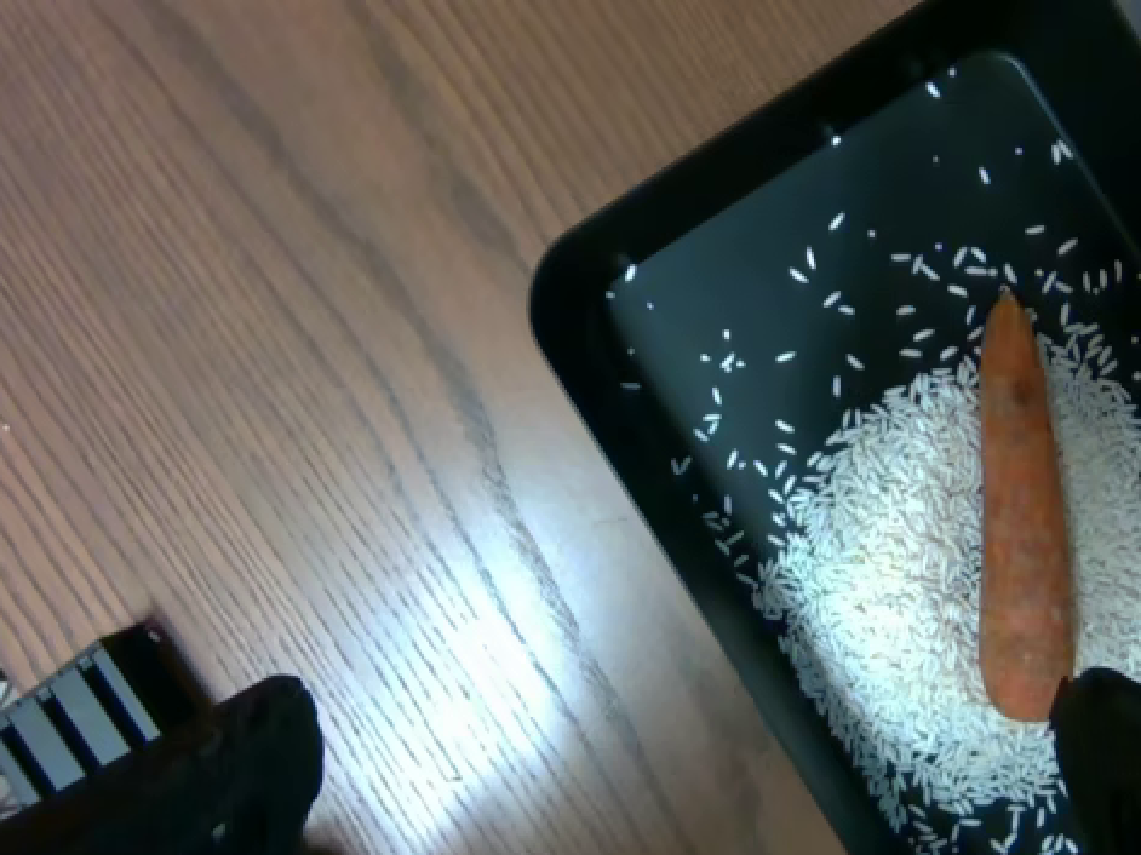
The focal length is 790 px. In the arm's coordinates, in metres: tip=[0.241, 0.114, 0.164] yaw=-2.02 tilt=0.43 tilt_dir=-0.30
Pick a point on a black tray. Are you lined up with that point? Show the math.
Black tray: pixel (626, 364)
Going straight down, the gripper lands at: (711, 523)
Offset right in the picture ≈ -0.030 m
Offset up in the picture ≈ 0.053 m
Picture right, in the arm's axes = (cos(yaw), sin(yaw)) = (cos(-2.02), sin(-2.02)) = (-0.434, -0.901)
Picture up, in the arm's axes = (-sin(yaw), cos(yaw)) = (0.901, -0.434)
Move = offset right * picture right + offset up * picture up = -0.030 * (-0.434, -0.901) + 0.053 * (0.901, -0.434) = (0.061, 0.004) m
Target = tip + move = (0.241, 0.114) + (0.061, 0.004) = (0.302, 0.118) m
Length of the move = sqrt(0.061^2 + 0.004^2) = 0.061 m
Lined up (within 0.02 m)? 0.061 >= 0.02, so no
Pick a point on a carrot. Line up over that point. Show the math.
Carrot: pixel (1023, 524)
Going straight down, the gripper lands at: (711, 523)
Offset right in the picture ≈ 0.094 m
Offset up in the picture ≈ 0.005 m
Picture right, in the arm's axes = (cos(yaw), sin(yaw)) = (cos(-2.02), sin(-2.02)) = (-0.434, -0.901)
Picture up, in the arm's axes = (-sin(yaw), cos(yaw)) = (0.901, -0.434)
Move = offset right * picture right + offset up * picture up = 0.094 * (-0.434, -0.901) + 0.005 * (0.901, -0.434) = (-0.036, -0.087) m
Target = tip + move = (0.241, 0.114) + (-0.036, -0.087) = (0.205, 0.027) m
Length of the move = sqrt((-0.036)^2 + (-0.087)^2) = 0.094 m
Lined up before the move (within 0.02 m)? 0.094 >= 0.02, so no
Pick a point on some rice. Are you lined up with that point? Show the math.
Rice: pixel (895, 604)
Going straight down, the gripper lands at: (711, 523)
Offset right in the picture ≈ 0.060 m
Offset up in the picture ≈ -0.024 m
Picture right, in the arm's axes = (cos(yaw), sin(yaw)) = (cos(-2.02), sin(-2.02)) = (-0.434, -0.901)
Picture up, in the arm's axes = (-sin(yaw), cos(yaw)) = (0.901, -0.434)
Move = offset right * picture right + offset up * picture up = 0.060 * (-0.434, -0.901) + (-0.024) * (0.901, -0.434) = (-0.048, -0.044) m
Target = tip + move = (0.241, 0.114) + (-0.048, -0.044) = (0.193, 0.070) m
Length of the move = sqrt((-0.048)^2 + (-0.044)^2) = 0.065 m
Lined up (within 0.02 m)? 0.065 >= 0.02, so no
